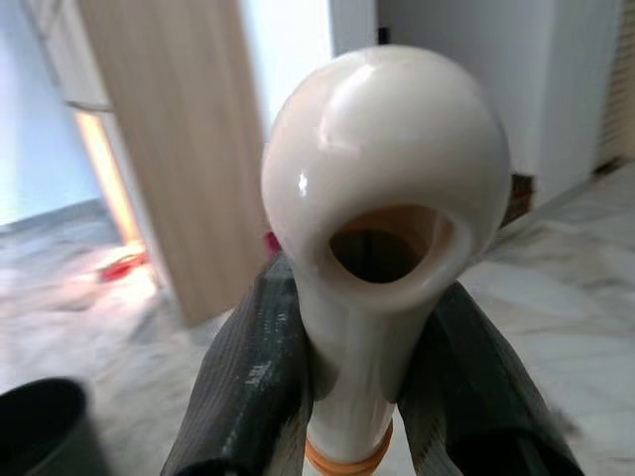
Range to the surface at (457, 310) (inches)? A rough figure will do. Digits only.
3
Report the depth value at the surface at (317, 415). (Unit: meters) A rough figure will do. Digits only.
0.09
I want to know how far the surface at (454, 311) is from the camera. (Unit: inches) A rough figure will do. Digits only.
3
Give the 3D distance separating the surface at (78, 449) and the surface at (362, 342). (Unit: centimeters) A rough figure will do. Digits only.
103
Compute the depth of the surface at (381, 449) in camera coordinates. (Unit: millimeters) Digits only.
103
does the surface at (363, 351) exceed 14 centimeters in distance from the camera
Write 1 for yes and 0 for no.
0
